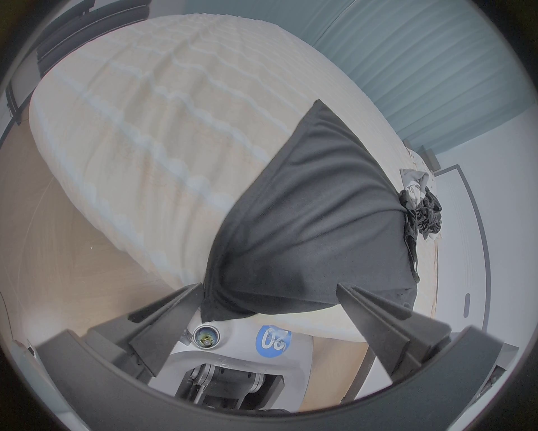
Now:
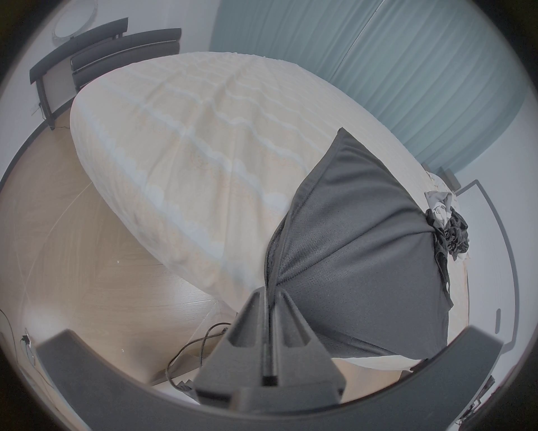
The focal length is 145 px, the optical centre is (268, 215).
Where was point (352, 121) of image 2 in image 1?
[330, 90]
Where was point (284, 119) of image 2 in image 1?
[235, 85]
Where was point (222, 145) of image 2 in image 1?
[151, 127]
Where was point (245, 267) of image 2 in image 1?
[169, 256]
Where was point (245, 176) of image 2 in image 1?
[170, 160]
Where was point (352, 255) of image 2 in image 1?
[289, 241]
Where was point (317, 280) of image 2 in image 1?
[242, 268]
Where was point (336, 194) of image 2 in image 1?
[278, 173]
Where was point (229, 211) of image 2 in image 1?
[151, 202]
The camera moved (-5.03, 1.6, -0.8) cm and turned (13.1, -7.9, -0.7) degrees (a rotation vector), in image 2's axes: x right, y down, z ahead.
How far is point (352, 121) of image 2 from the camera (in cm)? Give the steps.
In image 1: (330, 90)
Lens distortion: too large to triangulate
Depth ≈ 42.0 cm
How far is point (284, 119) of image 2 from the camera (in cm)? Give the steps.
In image 1: (235, 85)
Lens distortion: too large to triangulate
Depth ≈ 23.1 cm
